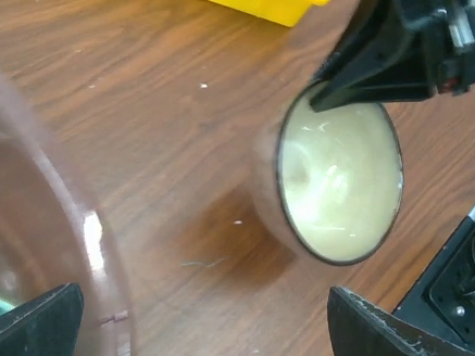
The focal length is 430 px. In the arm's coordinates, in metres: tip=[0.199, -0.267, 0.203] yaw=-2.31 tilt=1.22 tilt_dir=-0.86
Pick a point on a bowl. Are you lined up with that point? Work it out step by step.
Bowl: at (339, 180)
Going straight down, the gripper lands at: (133, 344)
Error right in the picture ≈ 0.148 m
Error up in the picture ≈ 0.127 m
Picture right, in the arm's axes = (cos(yaw), sin(yaw)) = (cos(-2.31), sin(-2.31)) = (-0.674, -0.739)
Picture up, in the arm's axes = (-sin(yaw), cos(yaw)) = (0.739, -0.674)
Move = error right × picture right + error up × picture up = 0.148 × (-0.674, -0.739) + 0.127 × (0.739, -0.674) = (-0.006, -0.195) m
Goal = tip + move = (0.199, -0.267) + (-0.006, -0.195) = (0.193, -0.462) m
Distance to move = √((-0.006)² + (-0.195)²) = 0.195 m
Lined up (within 0.02 m)? 0.195 ≥ 0.02, so no
